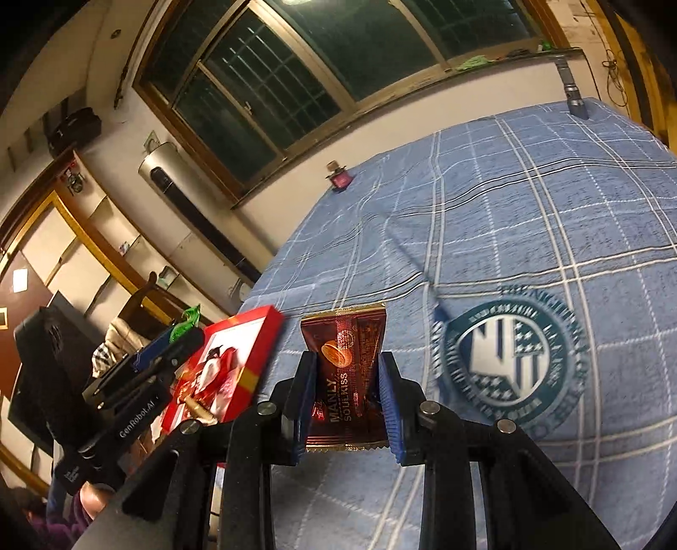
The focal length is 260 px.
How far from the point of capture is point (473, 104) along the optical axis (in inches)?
36.28

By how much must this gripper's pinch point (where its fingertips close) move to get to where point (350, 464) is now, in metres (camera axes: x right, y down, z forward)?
(0.004, 0.116, 0.063)

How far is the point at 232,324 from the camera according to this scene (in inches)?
19.47

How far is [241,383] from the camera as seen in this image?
1.036ft

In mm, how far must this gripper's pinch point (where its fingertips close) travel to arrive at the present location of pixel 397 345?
140

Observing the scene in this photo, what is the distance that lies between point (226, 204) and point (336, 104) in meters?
1.241

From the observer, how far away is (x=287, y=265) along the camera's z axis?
0.572m

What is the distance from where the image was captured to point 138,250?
1.652 meters

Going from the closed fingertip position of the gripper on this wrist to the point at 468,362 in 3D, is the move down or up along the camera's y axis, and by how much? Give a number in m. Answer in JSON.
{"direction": "down", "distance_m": 0.024}

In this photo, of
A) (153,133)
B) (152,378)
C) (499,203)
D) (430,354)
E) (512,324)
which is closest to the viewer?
(152,378)

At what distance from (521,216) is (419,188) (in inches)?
8.06

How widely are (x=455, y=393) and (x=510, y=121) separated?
515mm

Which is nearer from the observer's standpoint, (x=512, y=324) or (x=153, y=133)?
(x=512, y=324)

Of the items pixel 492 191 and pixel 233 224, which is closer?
pixel 492 191

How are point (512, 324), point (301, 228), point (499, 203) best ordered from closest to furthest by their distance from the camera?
point (512, 324), point (499, 203), point (301, 228)

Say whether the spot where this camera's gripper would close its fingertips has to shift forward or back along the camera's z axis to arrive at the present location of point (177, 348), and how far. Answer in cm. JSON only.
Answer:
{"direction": "forward", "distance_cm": 3.4}

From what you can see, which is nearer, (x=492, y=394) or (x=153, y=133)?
(x=492, y=394)

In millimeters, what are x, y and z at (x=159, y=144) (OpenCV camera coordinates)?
(-1603, -1265, 1552)

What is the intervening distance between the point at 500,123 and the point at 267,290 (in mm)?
608

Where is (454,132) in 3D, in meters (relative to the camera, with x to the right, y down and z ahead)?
(0.243, -0.352, 0.462)

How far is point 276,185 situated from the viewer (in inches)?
71.03

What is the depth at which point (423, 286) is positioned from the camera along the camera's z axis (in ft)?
0.913

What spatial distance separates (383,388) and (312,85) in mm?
1857

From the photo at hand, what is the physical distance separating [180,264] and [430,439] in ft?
7.727

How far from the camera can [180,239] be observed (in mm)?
1893

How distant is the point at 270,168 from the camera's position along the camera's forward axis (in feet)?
5.923

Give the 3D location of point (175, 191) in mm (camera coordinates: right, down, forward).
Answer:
(-1309, -770, 1592)
